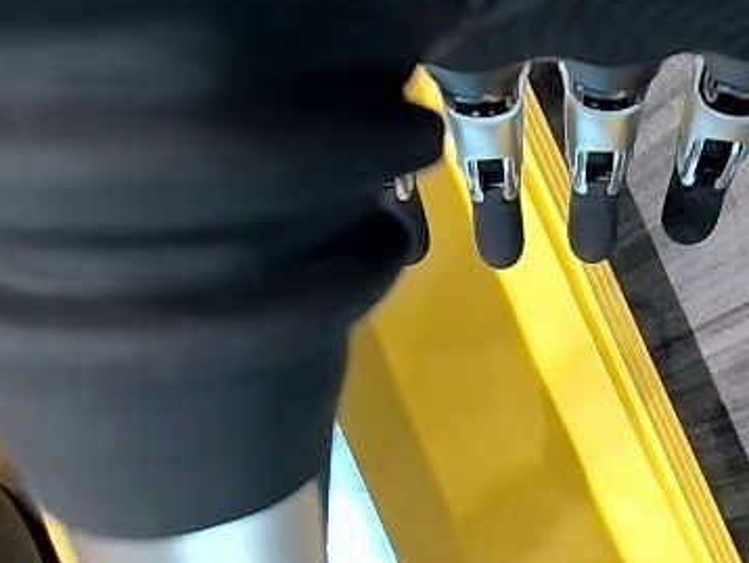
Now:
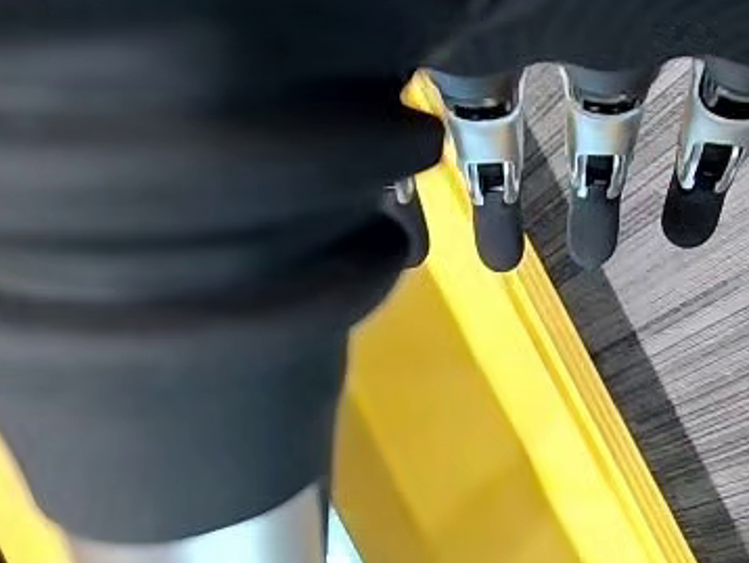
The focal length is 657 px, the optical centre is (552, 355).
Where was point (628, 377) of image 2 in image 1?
[681, 379]
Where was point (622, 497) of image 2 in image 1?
[673, 497]
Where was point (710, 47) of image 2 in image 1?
on the gripper
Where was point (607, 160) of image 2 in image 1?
on the gripper
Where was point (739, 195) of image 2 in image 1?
out of view
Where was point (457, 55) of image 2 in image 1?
on the gripper
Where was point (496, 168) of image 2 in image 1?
on the gripper
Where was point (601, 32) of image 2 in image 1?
on the gripper
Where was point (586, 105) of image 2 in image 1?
on the gripper
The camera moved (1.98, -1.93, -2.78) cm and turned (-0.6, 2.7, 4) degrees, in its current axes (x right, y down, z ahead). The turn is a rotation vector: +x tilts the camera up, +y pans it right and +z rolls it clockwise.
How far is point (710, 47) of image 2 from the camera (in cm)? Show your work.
Same point in image 1: it moves with the camera, so can't triangulate
Estimated depth: about 8.6 cm
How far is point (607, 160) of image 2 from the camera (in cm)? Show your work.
Same point in image 1: it moves with the camera, so can't triangulate
Estimated depth: about 16.2 cm
